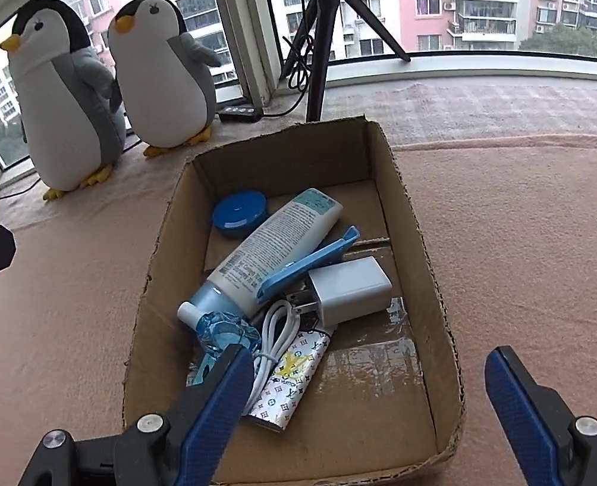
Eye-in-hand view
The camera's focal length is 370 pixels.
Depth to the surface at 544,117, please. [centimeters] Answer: Roughly 35.2 cm from the viewpoint.
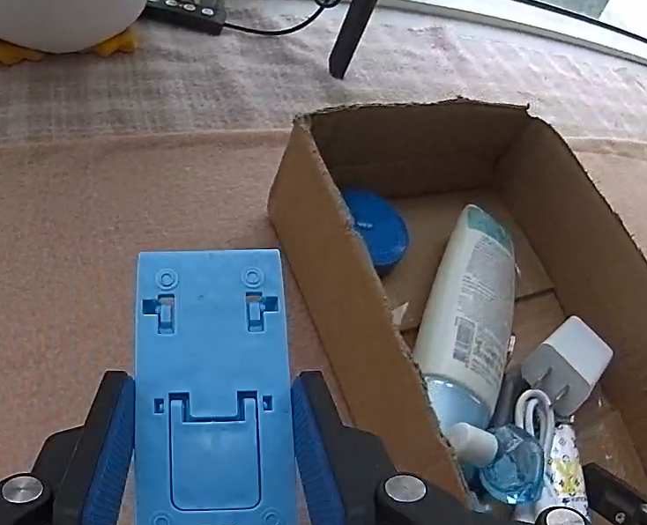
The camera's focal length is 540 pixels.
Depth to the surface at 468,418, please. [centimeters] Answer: Roughly 20.4 cm from the viewpoint.
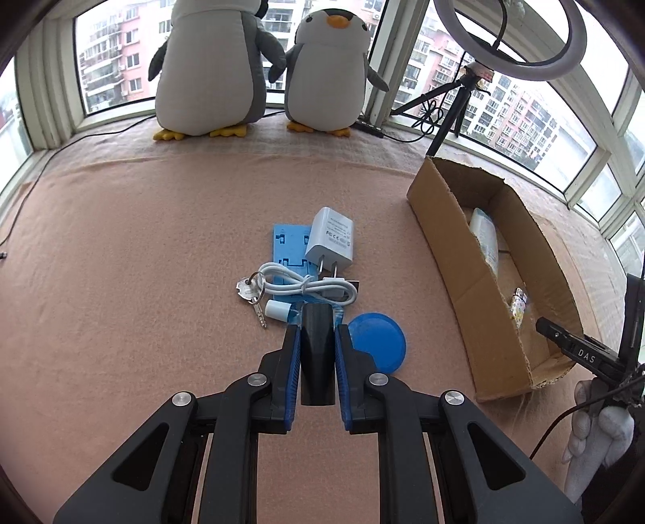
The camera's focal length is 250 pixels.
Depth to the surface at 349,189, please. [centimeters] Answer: Roughly 27.1 cm from the viewpoint.
